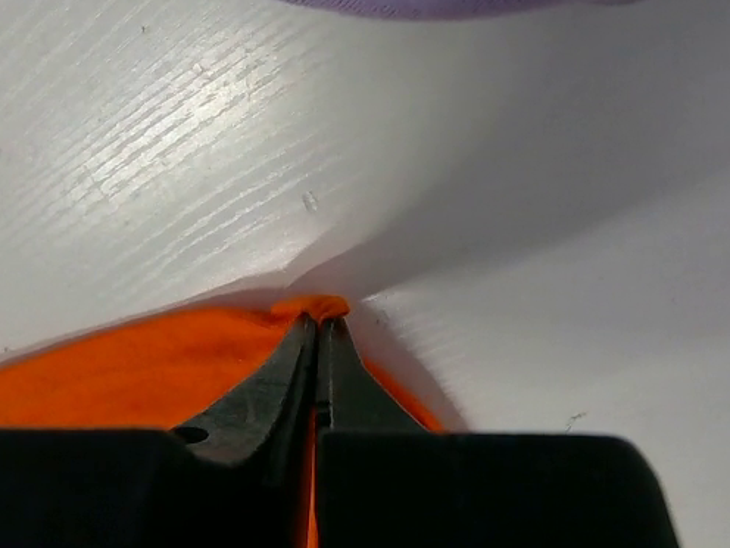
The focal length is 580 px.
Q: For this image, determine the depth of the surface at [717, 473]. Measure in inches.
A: ~6.9 inches.
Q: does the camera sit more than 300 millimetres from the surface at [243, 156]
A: Nope.
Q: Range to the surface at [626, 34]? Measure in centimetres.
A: ~11.7 centimetres.
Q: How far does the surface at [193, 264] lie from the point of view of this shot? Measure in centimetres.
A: ~15.8 centimetres.
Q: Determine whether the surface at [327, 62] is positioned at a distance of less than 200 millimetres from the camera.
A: Yep.
